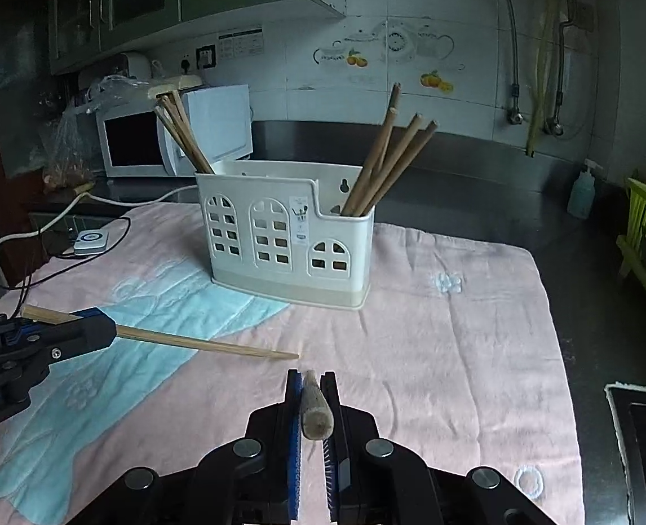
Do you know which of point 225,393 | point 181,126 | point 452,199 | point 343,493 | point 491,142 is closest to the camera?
point 343,493

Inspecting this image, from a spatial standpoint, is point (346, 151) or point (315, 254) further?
point (346, 151)

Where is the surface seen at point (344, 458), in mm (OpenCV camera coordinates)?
(6, 45, 71)

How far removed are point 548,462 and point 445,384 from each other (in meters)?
0.121

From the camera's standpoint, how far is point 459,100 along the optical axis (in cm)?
90.4

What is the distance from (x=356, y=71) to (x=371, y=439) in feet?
3.591

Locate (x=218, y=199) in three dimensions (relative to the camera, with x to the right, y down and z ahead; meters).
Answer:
(-0.112, -0.070, 0.361)

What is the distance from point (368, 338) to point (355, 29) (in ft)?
3.186

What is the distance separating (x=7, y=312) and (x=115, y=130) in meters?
0.765

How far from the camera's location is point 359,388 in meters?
0.282

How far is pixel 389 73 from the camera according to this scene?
3.067 ft

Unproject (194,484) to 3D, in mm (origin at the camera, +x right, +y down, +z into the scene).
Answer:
(-26, 45, 57)

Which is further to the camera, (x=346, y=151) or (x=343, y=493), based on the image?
(x=346, y=151)

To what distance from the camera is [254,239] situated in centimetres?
37.0

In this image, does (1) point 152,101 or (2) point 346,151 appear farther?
(2) point 346,151

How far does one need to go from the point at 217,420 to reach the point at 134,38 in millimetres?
1085

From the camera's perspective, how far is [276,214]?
34.5 centimetres

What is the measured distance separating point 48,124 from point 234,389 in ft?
4.663

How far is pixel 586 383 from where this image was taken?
0.287 metres

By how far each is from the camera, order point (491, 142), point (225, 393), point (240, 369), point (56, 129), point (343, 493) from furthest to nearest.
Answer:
point (56, 129) > point (491, 142) > point (240, 369) > point (225, 393) > point (343, 493)

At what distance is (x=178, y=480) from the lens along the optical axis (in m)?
0.062

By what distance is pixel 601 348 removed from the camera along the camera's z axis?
0.333 meters

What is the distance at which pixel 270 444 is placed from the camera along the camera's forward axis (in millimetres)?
76
